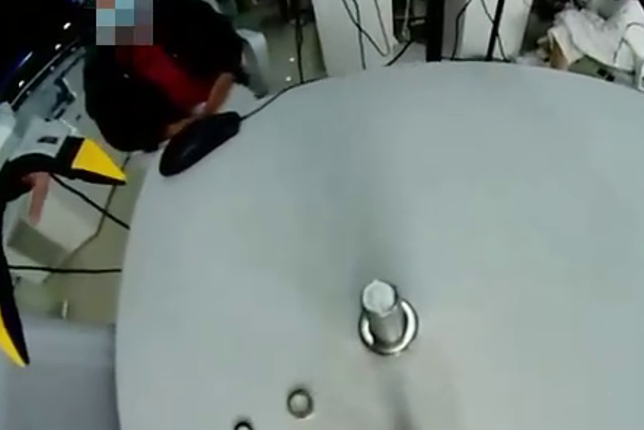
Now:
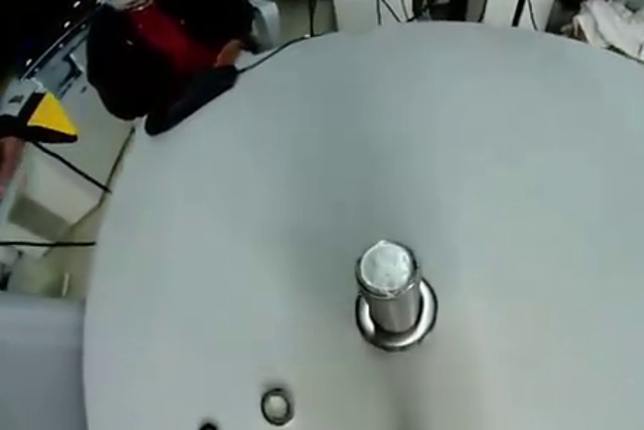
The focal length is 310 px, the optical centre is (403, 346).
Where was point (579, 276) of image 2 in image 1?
[533, 288]
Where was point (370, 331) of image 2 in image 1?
[370, 341]
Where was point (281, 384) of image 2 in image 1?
[302, 385]
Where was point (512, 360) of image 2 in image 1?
[479, 358]
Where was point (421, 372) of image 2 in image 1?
[410, 370]
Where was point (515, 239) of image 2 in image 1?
[479, 263]
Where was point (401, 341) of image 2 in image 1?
[394, 348]
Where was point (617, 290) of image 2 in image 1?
[568, 297]
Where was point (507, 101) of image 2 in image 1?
[474, 140]
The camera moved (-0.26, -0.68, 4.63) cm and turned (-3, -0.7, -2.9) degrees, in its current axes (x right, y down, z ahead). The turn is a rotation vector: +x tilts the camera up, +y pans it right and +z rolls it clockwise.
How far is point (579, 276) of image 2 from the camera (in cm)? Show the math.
Same point in image 1: (533, 288)
Lens distortion: too large to triangulate
Estimated depth ≈ 14.9 cm
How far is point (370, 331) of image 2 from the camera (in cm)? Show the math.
Same point in image 1: (370, 341)
Lens distortion: small
Corrected for the turn = (370, 341) rotated by (3, 0.7, 2.9) degrees = (374, 323)
Parallax in y = 323 − 331 = -8 px, too small to triangulate
Estimated depth ≈ 13.0 cm
